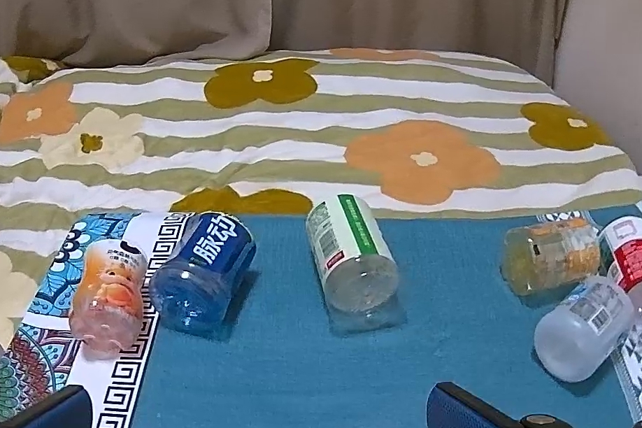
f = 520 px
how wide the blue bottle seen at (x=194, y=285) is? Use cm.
Close to 5.6 centimetres.
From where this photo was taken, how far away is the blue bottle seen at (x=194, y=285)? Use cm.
Roughly 39.2 centimetres.
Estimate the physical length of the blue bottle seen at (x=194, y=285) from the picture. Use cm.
I'd put the blue bottle seen at (x=194, y=285) at 10.2 centimetres.
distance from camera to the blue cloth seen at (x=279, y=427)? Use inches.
The blue cloth seen at (x=279, y=427) sits about 13.9 inches away.
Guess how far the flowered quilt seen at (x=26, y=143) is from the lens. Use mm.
The depth is 1084 millimetres.
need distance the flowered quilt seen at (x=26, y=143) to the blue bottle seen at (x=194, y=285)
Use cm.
~89.3 centimetres
